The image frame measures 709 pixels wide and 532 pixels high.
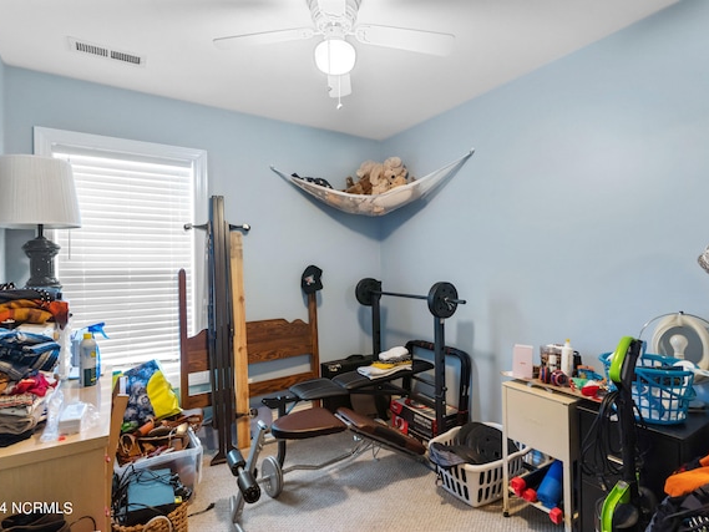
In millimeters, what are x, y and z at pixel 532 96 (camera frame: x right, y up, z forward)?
(1154, 1097, 2509)

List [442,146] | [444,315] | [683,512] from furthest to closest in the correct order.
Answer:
[442,146] → [444,315] → [683,512]

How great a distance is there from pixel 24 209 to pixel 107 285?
2.83ft

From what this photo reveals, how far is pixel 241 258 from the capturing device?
293cm

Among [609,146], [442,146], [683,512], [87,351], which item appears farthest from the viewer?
[442,146]

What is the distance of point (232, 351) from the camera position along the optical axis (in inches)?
111

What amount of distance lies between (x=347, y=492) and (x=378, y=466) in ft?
1.21

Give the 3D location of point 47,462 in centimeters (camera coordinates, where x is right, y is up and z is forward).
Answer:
(-88, -57, 113)

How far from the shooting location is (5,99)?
94.0 inches

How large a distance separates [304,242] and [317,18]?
196cm

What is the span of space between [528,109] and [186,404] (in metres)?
3.05

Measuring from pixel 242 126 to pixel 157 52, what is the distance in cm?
92

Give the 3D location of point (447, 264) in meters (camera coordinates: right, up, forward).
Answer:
(0.76, 0.01, 3.15)

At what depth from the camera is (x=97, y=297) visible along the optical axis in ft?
8.88

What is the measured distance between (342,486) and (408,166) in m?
2.59

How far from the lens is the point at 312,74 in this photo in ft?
8.29

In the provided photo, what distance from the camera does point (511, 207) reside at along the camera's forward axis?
2650 mm

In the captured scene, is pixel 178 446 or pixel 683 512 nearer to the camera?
pixel 683 512

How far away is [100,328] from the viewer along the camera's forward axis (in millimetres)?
2290

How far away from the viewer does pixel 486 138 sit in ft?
9.21

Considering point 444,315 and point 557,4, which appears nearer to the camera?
point 557,4

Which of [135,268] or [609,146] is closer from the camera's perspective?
[609,146]

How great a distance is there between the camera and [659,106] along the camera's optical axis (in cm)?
193
